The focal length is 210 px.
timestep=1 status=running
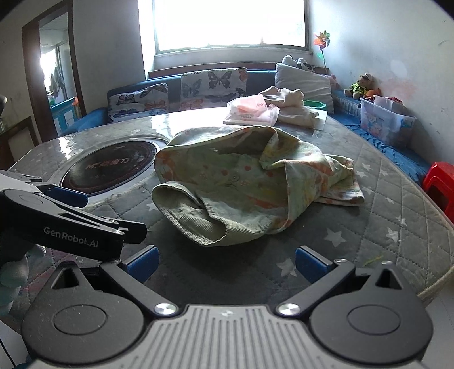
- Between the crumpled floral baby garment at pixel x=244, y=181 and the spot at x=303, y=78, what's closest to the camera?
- The crumpled floral baby garment at pixel x=244, y=181.
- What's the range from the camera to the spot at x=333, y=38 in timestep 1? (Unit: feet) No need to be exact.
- 6 feet.
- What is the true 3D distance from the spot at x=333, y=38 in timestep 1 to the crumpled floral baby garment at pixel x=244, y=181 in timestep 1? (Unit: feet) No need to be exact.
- 9 feet.
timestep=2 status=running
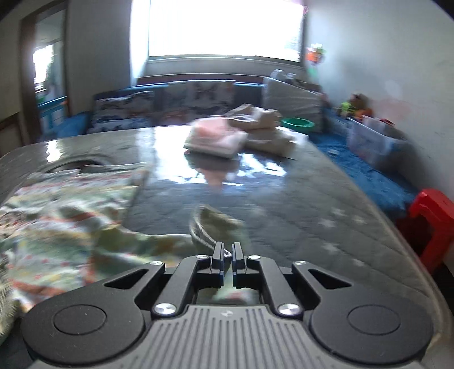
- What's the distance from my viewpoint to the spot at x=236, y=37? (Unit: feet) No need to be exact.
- 7 feet.
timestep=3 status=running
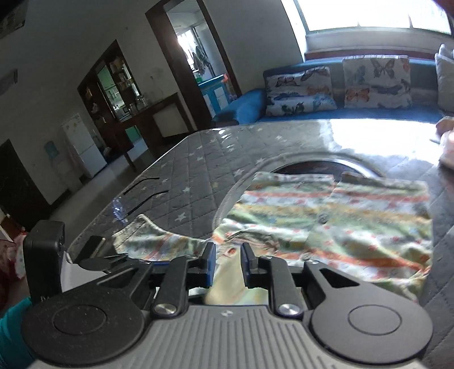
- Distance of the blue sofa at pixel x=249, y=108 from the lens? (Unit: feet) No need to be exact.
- 5 feet.
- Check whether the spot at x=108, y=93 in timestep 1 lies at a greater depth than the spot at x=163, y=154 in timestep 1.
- Yes.
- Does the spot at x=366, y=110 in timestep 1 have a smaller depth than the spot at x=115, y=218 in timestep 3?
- No.
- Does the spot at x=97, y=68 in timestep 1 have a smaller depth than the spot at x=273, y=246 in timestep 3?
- No.
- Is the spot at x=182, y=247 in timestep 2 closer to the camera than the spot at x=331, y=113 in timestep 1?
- Yes.
